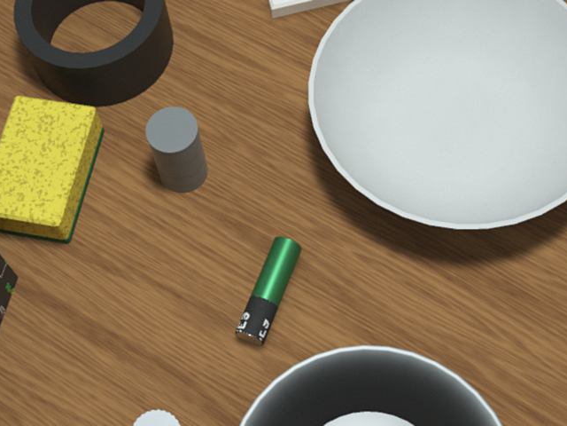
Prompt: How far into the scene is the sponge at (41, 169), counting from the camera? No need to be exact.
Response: Around 61 centimeters

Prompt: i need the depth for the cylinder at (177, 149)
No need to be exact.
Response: Around 59 centimeters

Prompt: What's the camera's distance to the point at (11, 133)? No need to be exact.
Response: Around 63 centimeters

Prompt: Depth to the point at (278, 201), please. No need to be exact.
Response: Around 63 centimeters

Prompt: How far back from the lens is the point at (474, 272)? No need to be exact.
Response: Around 61 centimeters

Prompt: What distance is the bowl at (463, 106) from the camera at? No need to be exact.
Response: Around 65 centimeters

